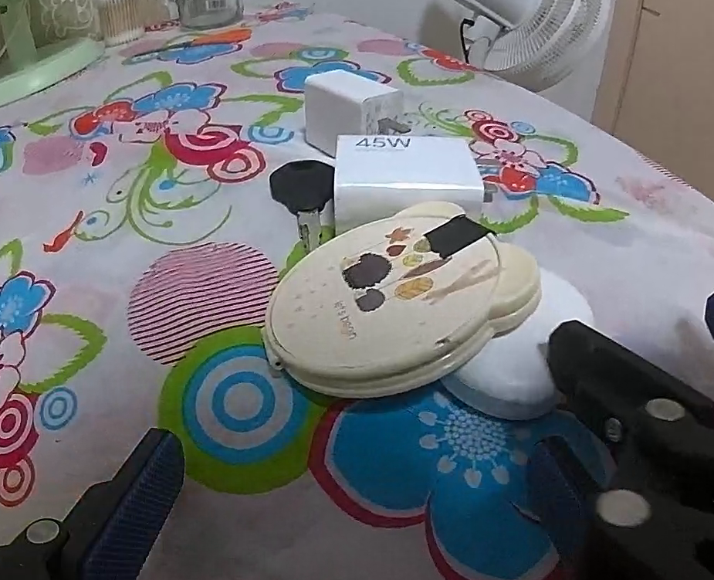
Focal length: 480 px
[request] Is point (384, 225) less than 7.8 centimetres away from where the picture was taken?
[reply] no
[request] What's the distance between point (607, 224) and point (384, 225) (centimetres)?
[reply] About 10.6 centimetres.
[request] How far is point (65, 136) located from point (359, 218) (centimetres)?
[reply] They're about 24.0 centimetres apart.
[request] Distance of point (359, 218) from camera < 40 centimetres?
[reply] yes
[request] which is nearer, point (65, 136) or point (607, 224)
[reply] Point (607, 224), I think.
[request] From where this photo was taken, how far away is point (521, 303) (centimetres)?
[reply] Roughly 11.9 centimetres.
